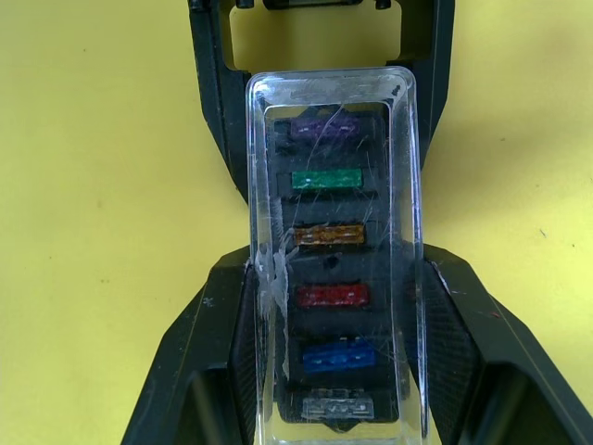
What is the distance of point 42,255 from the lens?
134 millimetres

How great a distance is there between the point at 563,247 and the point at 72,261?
0.174 meters

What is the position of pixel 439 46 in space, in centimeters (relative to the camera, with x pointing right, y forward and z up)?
(4.1, 10.1, 4.9)

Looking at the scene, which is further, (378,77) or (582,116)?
(582,116)

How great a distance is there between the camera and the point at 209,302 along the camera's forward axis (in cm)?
6.9

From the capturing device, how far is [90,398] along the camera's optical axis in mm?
126

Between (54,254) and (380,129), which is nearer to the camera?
(380,129)

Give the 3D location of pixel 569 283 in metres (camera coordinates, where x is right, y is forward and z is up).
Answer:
(0.094, 0.122, -0.022)

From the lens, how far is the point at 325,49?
0.451 feet

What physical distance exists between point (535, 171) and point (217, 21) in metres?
0.115

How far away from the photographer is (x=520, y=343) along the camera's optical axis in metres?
0.060

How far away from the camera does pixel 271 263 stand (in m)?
0.091

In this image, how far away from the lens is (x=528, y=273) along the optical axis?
12.3 centimetres

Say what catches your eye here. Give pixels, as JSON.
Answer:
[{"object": "clear cover", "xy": [334, 93]}]

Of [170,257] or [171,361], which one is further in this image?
[170,257]

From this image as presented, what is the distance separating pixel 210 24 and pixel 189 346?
0.290 ft

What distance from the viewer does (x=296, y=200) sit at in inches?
3.67

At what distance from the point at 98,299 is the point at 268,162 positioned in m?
0.085
